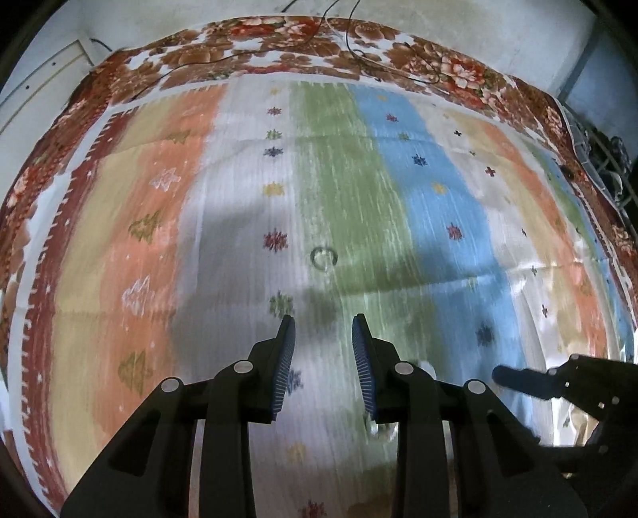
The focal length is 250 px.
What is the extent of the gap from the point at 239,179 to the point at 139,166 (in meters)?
0.155

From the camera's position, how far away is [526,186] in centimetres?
33.9

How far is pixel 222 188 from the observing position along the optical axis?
231 millimetres

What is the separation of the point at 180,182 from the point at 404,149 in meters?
0.291

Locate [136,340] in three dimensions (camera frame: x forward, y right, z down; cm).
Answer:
(15.5, -15.8, 6.5)

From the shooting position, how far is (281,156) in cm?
26.3

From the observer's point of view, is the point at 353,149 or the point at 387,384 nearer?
the point at 387,384

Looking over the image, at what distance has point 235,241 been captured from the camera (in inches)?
8.19

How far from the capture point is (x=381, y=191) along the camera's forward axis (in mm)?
258

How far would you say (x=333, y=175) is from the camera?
259 millimetres

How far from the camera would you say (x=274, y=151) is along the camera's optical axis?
0.872 ft

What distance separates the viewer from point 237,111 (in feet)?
0.987

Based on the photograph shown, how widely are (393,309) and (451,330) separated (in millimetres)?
63

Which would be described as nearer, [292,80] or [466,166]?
[466,166]

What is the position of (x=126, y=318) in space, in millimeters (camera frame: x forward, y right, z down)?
(161, -174, 49)

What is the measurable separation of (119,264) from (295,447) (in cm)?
22.7

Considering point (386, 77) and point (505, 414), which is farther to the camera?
point (386, 77)
